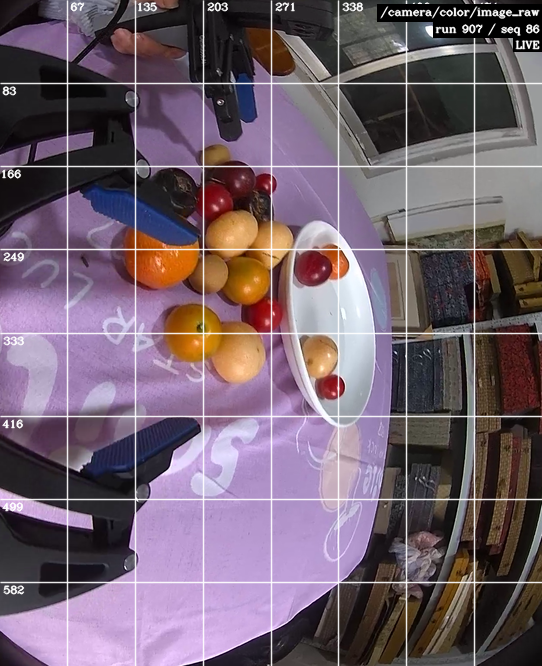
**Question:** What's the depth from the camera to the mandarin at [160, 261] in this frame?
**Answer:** Approx. 13.6 cm

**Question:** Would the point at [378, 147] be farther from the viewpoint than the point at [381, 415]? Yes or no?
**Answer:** Yes

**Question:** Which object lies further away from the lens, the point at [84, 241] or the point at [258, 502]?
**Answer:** The point at [258, 502]

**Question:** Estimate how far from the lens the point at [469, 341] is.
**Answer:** Approx. 112.5 cm

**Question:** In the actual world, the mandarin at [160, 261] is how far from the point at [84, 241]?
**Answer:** Approx. 5.5 cm

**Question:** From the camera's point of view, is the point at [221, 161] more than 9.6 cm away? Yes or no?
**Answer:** Yes

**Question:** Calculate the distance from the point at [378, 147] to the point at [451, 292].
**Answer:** Approx. 97.5 cm

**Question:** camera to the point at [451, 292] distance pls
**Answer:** Approx. 135.1 cm

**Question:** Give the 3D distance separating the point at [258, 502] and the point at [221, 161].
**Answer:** Approx. 32.0 cm

